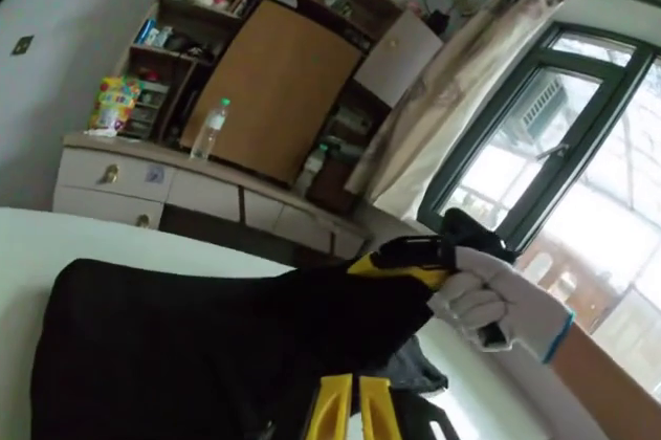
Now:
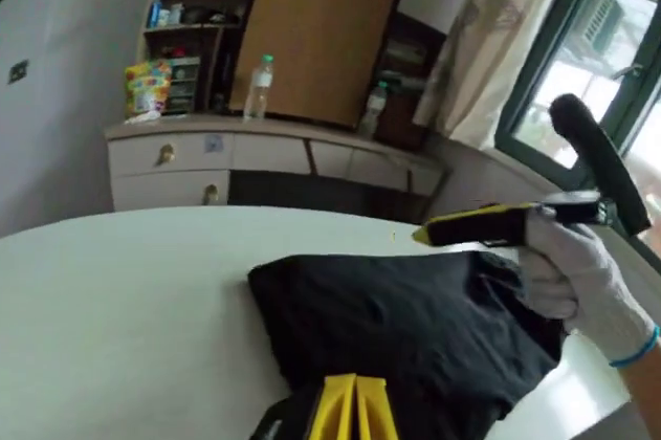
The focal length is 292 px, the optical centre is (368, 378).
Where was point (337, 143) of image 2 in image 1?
[270, 196]
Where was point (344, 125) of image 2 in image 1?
[280, 180]
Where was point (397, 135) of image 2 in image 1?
[328, 198]
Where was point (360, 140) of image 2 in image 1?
[293, 198]
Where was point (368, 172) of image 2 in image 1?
[293, 229]
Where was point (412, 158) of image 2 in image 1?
[337, 222]
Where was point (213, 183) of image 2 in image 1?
[146, 213]
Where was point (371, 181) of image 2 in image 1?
[295, 238]
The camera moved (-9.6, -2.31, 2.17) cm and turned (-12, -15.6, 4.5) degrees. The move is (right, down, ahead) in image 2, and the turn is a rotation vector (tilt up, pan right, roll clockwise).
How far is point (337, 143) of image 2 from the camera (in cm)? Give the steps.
Match in image 1: (270, 196)
Lens distortion: too large to triangulate
Estimated depth ~ 102.8 cm
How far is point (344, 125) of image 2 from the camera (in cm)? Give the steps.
Match in image 1: (280, 180)
Lens distortion: too large to triangulate
Estimated depth ~ 111.5 cm
